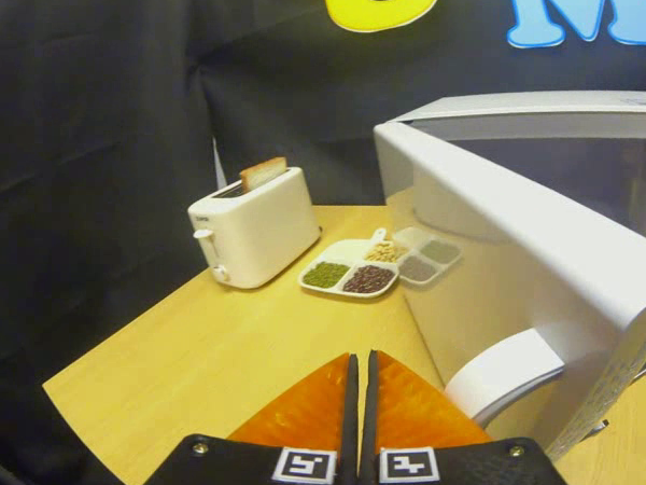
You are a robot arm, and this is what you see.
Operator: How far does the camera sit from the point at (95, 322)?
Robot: 739 millimeters
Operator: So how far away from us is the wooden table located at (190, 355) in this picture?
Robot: 426 millimeters
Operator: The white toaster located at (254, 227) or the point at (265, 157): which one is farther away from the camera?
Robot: the point at (265, 157)
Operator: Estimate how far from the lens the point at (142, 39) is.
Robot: 690 millimeters
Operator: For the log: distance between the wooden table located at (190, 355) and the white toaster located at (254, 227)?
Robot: 235 millimeters
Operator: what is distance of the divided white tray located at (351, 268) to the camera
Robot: 530 millimeters
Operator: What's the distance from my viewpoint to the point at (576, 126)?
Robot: 228 millimeters
